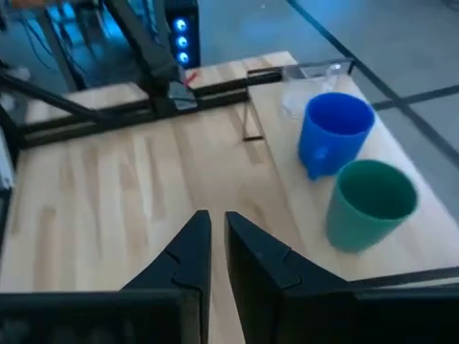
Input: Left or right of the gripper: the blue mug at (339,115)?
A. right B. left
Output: A.
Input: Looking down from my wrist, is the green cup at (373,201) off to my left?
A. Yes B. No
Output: B.
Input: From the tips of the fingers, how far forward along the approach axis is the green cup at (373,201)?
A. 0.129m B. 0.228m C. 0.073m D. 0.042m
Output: B.
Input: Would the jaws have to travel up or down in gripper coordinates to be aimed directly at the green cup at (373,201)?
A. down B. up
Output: A.
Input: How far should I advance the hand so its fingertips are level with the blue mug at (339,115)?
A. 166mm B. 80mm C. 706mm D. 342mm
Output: D.
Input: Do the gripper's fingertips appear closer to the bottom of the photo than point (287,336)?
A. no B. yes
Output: A.
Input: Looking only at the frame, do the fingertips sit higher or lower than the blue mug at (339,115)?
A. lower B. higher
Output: A.
